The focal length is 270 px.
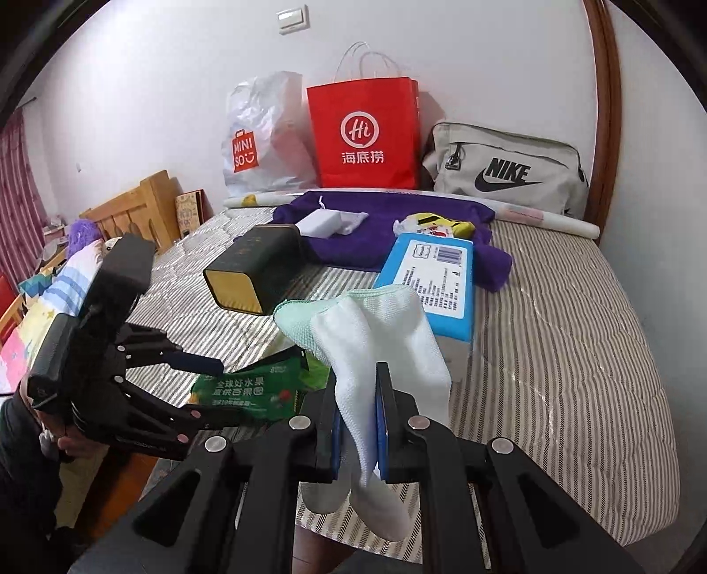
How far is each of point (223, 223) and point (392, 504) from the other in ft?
2.127

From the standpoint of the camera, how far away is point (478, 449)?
6.7cm

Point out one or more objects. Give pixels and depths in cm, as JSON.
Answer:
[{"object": "white-and-mint glove", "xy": [376, 340], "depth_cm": 12.3}, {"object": "striped bed", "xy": [575, 353], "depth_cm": 22.3}]

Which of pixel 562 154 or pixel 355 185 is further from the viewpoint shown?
pixel 355 185

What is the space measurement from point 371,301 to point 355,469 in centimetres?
7.9

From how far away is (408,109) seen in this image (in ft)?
1.473

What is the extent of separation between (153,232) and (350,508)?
4.385ft

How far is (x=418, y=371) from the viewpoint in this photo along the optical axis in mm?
115

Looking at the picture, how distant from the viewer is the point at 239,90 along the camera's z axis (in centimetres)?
46.4

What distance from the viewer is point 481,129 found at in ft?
1.426

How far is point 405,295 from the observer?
0.459ft

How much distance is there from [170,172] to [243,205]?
0.598m

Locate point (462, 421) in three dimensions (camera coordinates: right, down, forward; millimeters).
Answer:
(83, 97, 194)

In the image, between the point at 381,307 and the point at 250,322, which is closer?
the point at 381,307

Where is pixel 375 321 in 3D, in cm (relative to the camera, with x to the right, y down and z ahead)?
(0.8, 1.0, 13.0)

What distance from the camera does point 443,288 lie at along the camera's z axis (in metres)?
0.227

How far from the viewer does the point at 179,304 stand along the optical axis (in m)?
0.344

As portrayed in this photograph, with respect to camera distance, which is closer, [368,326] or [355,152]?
[368,326]
